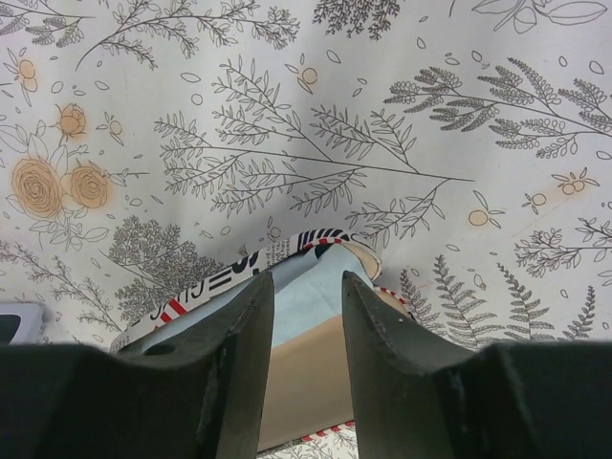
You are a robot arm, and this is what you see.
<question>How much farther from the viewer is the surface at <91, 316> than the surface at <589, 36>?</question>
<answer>0.11 meters.</answer>
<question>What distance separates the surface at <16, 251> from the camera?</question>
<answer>0.26 meters.</answer>
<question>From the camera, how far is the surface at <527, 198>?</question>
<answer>0.17 meters.</answer>
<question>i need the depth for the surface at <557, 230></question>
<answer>0.18 meters.</answer>
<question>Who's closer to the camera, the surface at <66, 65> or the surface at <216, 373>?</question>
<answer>The surface at <216, 373>.</answer>
